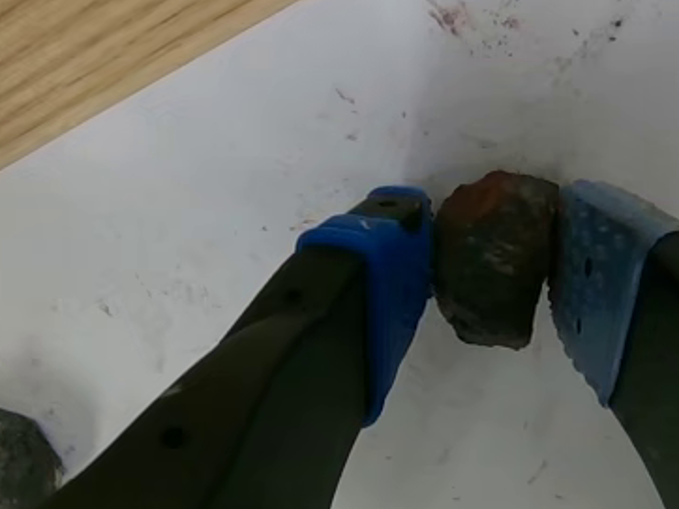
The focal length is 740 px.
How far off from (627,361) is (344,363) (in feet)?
0.14

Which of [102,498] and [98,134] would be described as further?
[98,134]

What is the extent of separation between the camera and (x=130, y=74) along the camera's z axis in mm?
117

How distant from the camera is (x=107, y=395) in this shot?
0.15 metres

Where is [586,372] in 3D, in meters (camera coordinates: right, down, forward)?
(0.042, 0.020, 0.123)

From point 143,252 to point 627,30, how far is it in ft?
0.29

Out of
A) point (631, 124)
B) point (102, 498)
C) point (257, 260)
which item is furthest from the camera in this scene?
point (257, 260)

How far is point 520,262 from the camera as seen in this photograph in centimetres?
11.7

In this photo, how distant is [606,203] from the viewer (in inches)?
4.26

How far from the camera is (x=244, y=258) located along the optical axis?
130mm

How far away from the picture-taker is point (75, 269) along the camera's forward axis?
139 mm

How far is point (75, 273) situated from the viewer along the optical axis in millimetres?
139

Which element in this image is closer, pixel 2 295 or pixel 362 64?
pixel 362 64

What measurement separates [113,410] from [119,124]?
63 millimetres

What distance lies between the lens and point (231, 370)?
0.281 ft

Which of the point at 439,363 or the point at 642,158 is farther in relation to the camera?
the point at 439,363

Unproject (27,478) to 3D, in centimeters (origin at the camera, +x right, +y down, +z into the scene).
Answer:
(-6.2, 4.4, 15.7)

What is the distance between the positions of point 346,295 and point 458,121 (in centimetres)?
3.2

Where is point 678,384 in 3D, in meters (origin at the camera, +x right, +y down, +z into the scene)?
(0.045, 0.017, 0.095)

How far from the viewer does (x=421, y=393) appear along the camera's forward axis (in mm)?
139

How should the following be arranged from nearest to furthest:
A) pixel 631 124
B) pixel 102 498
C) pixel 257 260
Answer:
pixel 102 498, pixel 631 124, pixel 257 260

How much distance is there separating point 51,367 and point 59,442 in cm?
2.1

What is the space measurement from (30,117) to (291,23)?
0.05 meters
